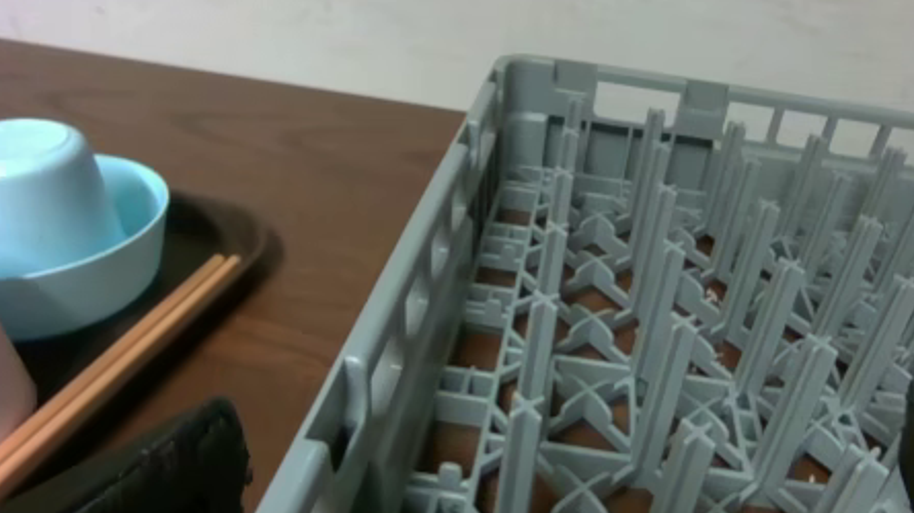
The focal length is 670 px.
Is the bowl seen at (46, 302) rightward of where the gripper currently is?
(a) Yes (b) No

b

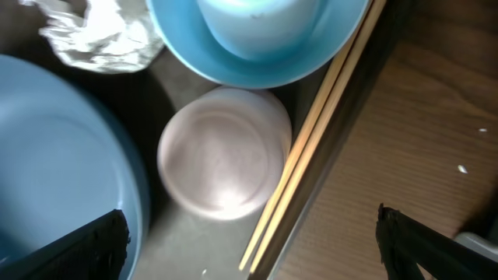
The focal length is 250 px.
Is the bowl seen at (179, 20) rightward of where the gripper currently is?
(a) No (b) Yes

a

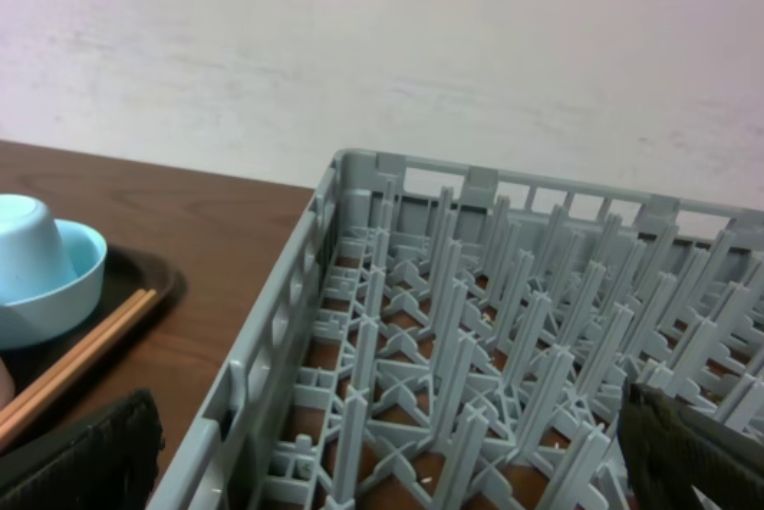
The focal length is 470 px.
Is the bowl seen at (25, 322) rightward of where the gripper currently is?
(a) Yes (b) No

b

